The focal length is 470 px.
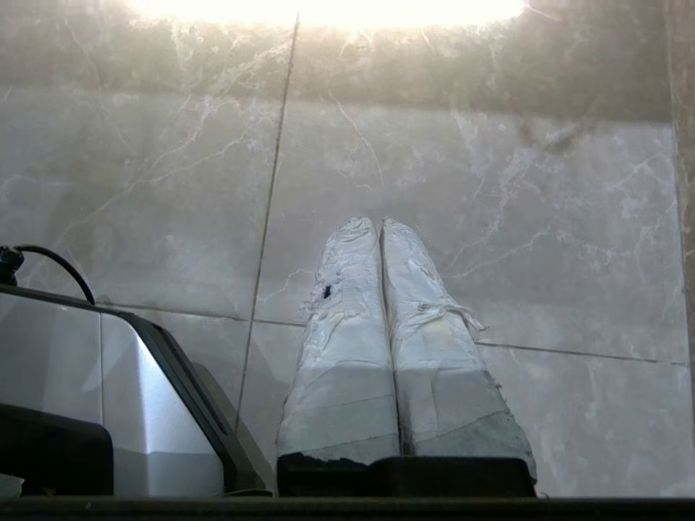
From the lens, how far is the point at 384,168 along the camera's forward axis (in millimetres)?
671

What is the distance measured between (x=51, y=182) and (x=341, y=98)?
0.449 metres

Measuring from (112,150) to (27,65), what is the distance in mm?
219

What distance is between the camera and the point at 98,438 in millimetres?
359

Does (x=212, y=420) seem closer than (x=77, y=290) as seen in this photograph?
Yes

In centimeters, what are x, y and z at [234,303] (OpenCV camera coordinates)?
(-15.6, 5.8, 62.8)

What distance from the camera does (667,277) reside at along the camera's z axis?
0.622 meters

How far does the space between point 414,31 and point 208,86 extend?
331 millimetres

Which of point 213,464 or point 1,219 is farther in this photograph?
point 1,219

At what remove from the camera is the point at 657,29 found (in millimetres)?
718

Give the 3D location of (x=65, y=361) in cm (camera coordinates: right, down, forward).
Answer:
(-23.3, 8.3, 37.4)

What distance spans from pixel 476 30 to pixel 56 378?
28.55 inches

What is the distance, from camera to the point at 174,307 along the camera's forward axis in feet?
2.060

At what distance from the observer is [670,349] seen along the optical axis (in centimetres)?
60.0

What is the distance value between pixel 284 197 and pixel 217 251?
0.395 ft

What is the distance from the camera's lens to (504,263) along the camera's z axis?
2.082 feet

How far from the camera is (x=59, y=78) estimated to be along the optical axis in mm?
713

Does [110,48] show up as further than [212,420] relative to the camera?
Yes

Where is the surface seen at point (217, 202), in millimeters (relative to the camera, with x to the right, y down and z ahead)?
(-188, -83, 662)

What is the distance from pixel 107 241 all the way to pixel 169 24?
1.203 feet

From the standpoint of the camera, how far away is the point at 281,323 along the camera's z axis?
2.040ft
